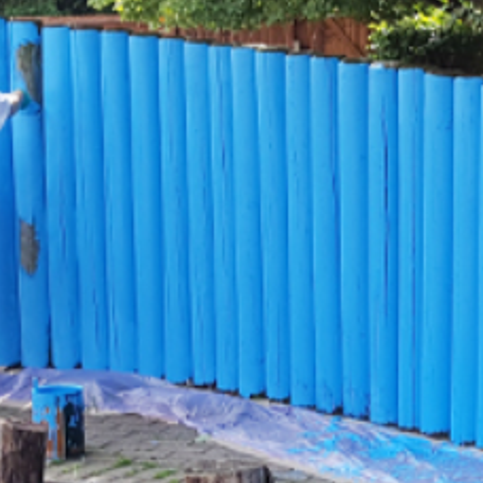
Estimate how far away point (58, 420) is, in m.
4.48
